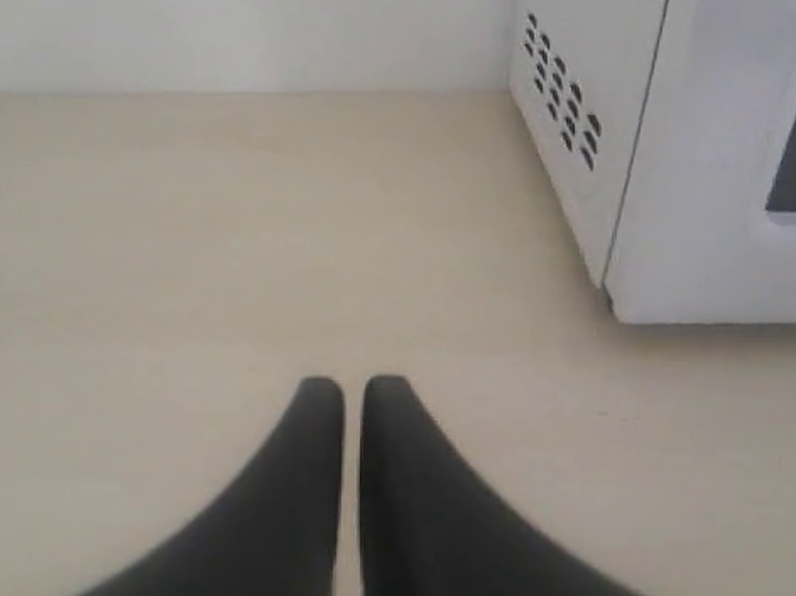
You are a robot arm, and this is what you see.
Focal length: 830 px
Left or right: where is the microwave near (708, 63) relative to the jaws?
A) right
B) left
A
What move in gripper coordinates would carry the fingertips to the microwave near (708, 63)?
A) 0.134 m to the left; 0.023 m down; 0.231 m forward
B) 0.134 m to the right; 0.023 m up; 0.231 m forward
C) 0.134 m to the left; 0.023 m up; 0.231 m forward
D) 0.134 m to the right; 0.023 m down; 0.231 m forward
B
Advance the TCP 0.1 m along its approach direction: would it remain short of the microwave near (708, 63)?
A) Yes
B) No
A
